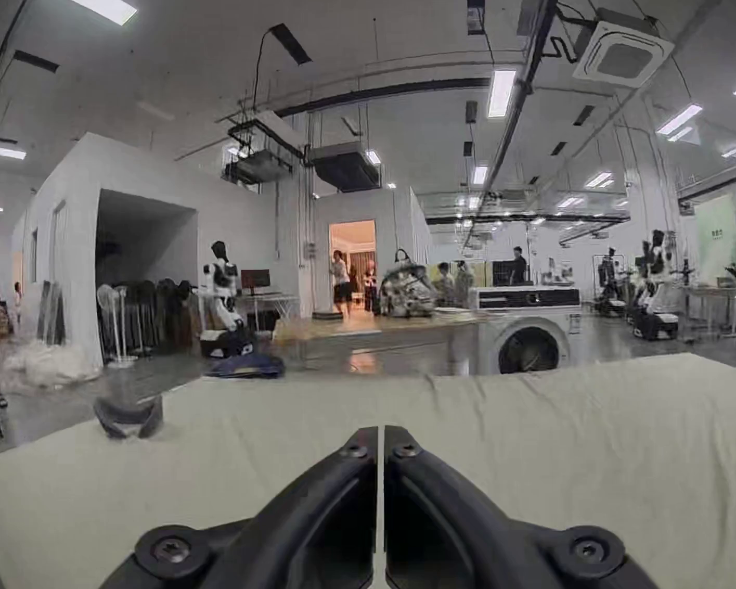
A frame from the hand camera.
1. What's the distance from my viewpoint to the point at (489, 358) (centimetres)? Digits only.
146
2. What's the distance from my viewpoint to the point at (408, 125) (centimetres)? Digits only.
705
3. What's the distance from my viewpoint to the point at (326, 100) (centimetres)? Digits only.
382
